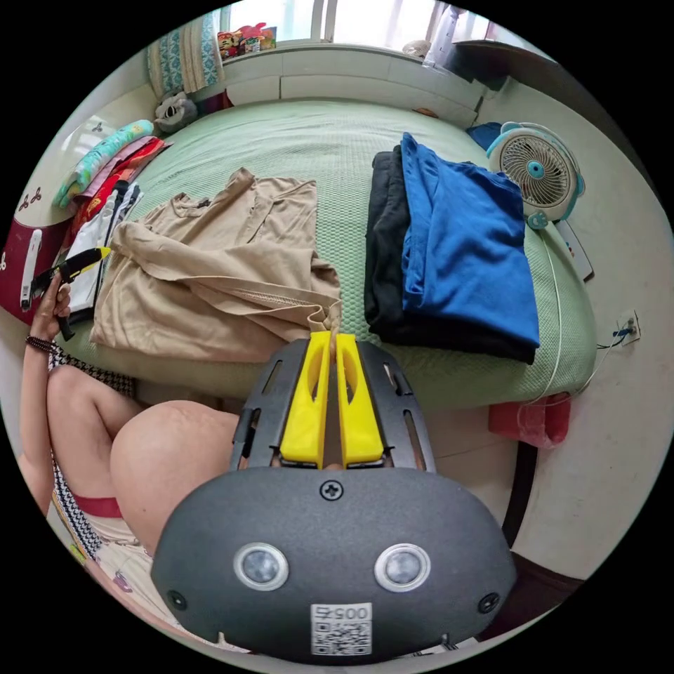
The surface at (x=193, y=194) and the surface at (x=509, y=324): which one is nearer to the camera?
Answer:
The surface at (x=509, y=324) is closest.
How far is the surface at (x=343, y=273) from where the picture was taken (millimeters)?
Answer:
The surface at (x=343, y=273) sits about 238mm away.
What's the distance from my viewpoint to the surface at (x=496, y=227) (millimeters)?
Answer:
It's about 192mm away.
Could you figure out which of the surface at (x=187, y=234) and the surface at (x=503, y=293) is farther away?
Answer:
The surface at (x=187, y=234) is farther.
